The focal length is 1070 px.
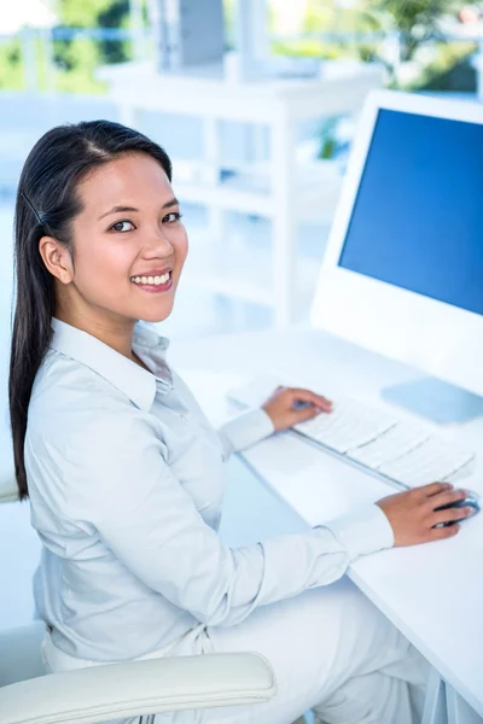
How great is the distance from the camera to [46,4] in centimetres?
662

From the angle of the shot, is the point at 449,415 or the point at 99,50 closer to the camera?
the point at 449,415

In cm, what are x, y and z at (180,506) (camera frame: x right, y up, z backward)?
(-7, -18, -131)

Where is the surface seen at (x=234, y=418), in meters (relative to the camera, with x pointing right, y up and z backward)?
(-0.01, -0.09, -1.78)

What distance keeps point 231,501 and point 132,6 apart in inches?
197

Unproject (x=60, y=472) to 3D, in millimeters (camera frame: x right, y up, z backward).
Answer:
(-219, -134, -1303)

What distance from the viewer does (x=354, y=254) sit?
73.6 inches

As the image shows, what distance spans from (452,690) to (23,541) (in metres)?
0.92

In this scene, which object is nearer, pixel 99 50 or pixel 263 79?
pixel 263 79

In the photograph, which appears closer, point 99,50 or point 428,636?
point 428,636

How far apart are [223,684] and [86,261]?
22.5 inches

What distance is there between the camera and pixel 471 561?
1.34 metres

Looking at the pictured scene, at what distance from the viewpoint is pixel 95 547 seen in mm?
1350

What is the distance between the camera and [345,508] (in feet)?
4.95

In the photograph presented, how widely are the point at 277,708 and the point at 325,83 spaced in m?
2.36

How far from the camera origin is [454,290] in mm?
1688

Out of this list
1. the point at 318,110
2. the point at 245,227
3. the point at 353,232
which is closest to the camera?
the point at 353,232

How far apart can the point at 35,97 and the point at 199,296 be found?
2414mm

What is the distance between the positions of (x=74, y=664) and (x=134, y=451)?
13.3 inches

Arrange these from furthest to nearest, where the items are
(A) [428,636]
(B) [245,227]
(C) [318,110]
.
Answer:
1. (B) [245,227]
2. (C) [318,110]
3. (A) [428,636]

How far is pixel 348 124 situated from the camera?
6.12 meters

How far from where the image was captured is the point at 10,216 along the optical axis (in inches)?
251

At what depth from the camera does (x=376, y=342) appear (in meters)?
1.83
